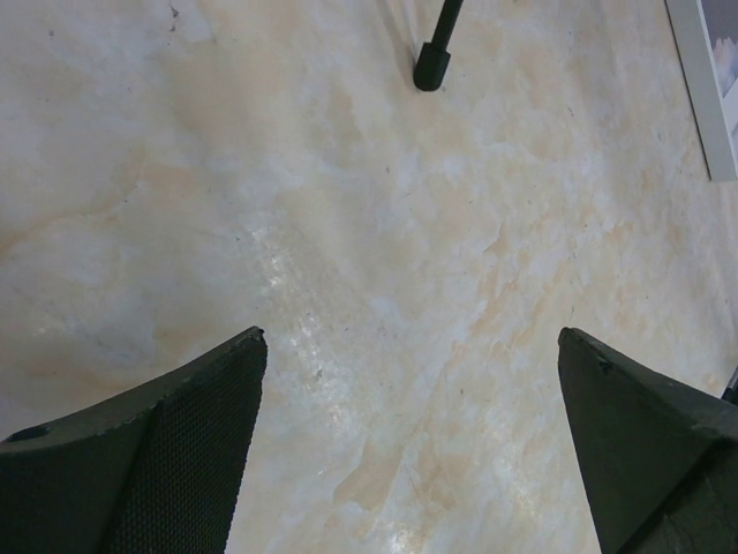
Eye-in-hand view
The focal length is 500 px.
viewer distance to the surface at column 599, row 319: 0.361 m
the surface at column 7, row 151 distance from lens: 0.156 m
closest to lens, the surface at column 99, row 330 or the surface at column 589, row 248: the surface at column 99, row 330
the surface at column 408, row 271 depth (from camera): 0.248 m
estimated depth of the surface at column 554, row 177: 0.329 m
